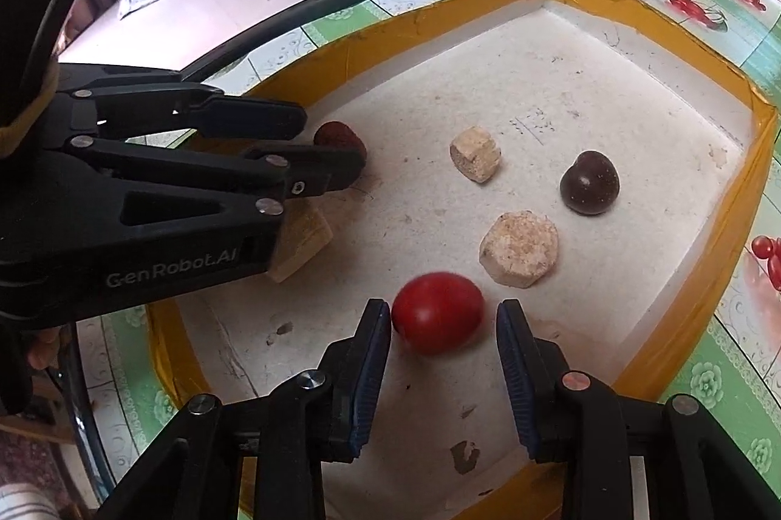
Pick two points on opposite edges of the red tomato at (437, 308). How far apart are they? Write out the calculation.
True size ~ 2.7 cm
Edges: (426, 273), (452, 351)
Apparent size = sqrt((452 - 426)**2 + (351 - 273)**2) = 82 px
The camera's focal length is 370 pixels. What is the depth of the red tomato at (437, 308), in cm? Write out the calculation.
Distance from the camera = focal length * true size / apparent size = 370 * 2.7 / 82 = 12.2 cm
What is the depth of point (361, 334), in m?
0.096
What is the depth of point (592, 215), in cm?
15.8
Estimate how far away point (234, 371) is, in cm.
12.5
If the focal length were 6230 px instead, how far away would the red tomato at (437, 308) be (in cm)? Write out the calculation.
Distance from the camera = focal length * true size / apparent size = 6230 * 2.7 / 82 = 205.1 cm
